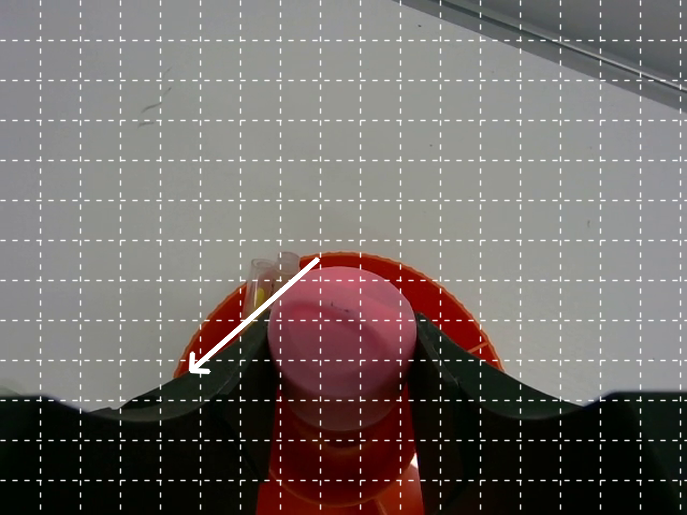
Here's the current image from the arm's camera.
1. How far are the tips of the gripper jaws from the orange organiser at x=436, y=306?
6.4 centimetres
